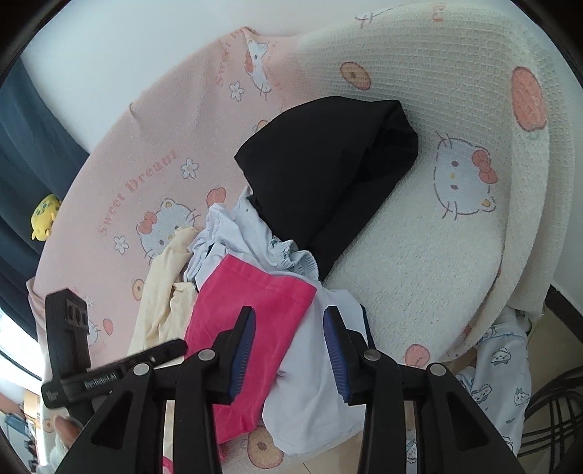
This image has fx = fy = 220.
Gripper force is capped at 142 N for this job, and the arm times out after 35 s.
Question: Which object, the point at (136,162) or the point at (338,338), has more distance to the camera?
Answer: The point at (136,162)

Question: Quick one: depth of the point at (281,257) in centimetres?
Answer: ~25.4 cm

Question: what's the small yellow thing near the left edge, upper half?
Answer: looks like a small toy or figurine

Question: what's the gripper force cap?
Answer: 142 N

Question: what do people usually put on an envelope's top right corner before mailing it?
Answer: a postage stamp

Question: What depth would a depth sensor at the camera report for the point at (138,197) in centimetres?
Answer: ~49.5 cm

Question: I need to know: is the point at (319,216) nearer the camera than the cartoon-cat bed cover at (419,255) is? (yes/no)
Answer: No

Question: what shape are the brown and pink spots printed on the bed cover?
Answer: roughly oval

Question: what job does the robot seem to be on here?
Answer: sorting or picking up clothes

